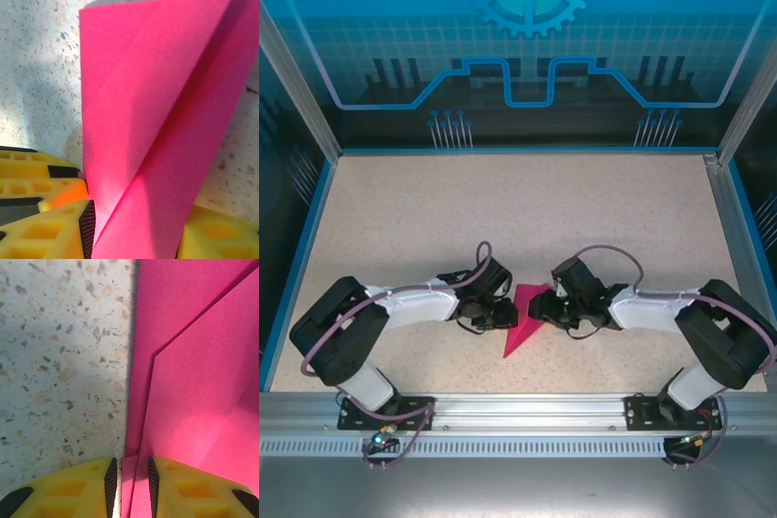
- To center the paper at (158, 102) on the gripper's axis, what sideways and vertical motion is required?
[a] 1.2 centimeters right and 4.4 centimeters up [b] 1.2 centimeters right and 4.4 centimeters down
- a
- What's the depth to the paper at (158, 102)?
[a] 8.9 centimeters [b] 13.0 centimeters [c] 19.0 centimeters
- a
